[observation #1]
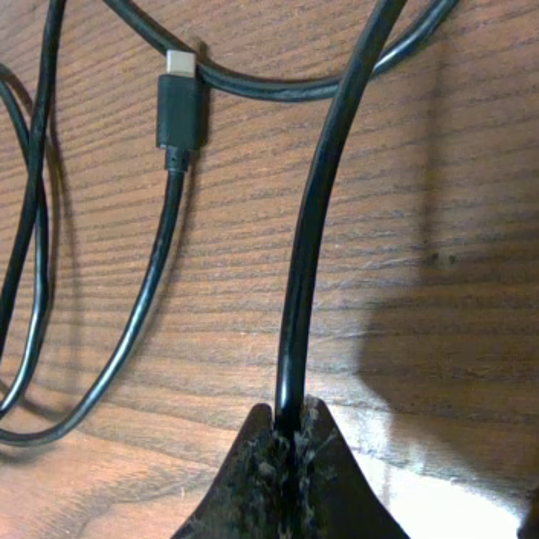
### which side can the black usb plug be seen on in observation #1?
left

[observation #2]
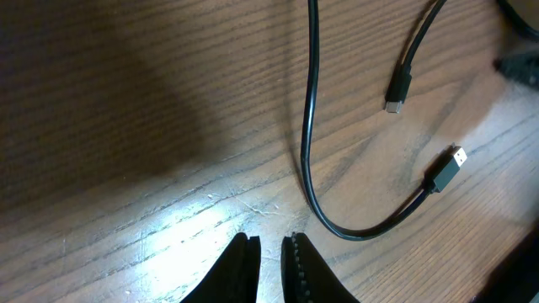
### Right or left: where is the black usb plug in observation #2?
right

